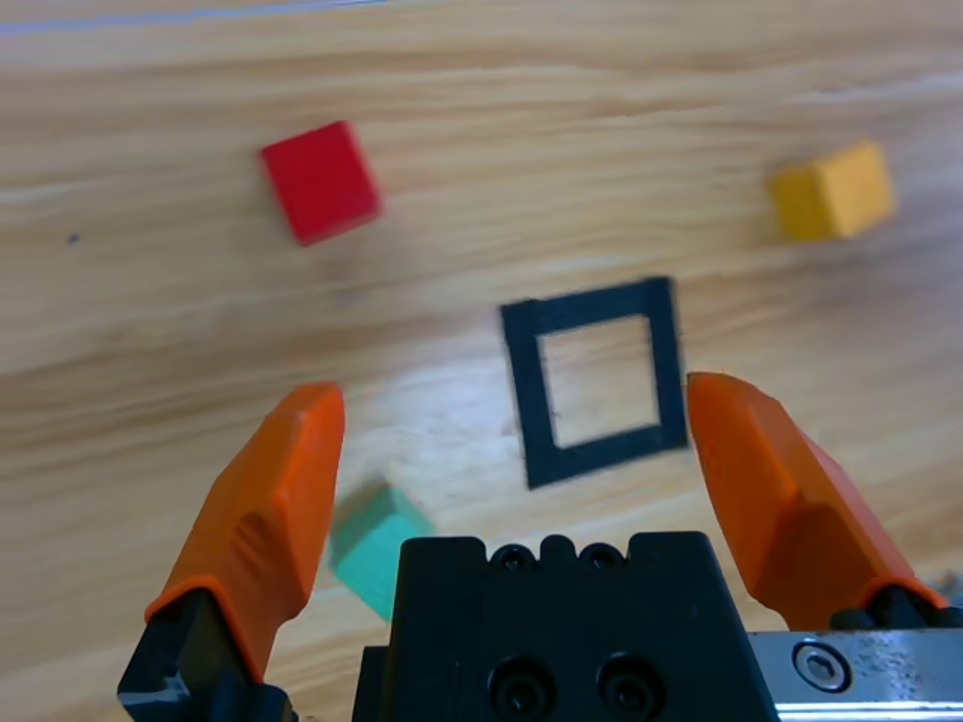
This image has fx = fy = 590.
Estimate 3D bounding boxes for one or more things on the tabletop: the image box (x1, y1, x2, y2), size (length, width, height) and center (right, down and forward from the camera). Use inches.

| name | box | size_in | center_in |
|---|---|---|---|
| yellow cube | [770, 141, 897, 241] | [1.7, 1.7, 1.6] | [7.5, -3.6, 12.8] |

